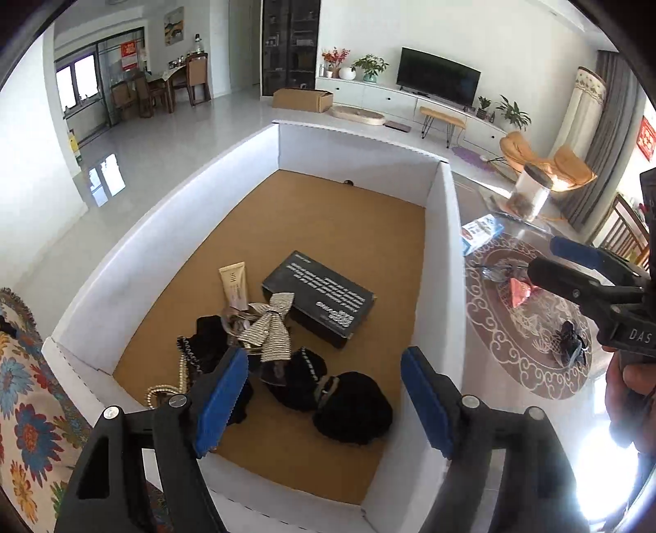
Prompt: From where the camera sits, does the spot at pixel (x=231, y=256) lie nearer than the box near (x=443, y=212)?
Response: nope

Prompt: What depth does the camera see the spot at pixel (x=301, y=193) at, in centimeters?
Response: about 40.4 centimeters

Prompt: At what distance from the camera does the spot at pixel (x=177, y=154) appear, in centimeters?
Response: about 175.6 centimeters

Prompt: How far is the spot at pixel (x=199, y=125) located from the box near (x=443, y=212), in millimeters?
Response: about 3007 millimeters

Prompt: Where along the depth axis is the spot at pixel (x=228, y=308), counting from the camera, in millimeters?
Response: about 264 millimeters

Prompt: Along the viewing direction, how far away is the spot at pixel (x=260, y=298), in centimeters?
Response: about 27.8 centimeters

